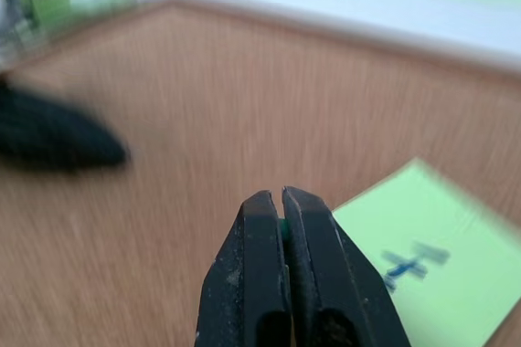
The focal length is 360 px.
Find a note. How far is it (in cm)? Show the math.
Location: (455, 266)
Edge pixels: (395, 174), (493, 333)
Size in the image = √((493 - 395)² + (333 - 174)²) = 187 px
Real size ≈ 6.1 cm
Depth = focal length × real size / size in the image = 360 × 6.1 / 187 = 11.7 cm
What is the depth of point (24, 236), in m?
0.135
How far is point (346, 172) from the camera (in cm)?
14.4
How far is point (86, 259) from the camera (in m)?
0.125
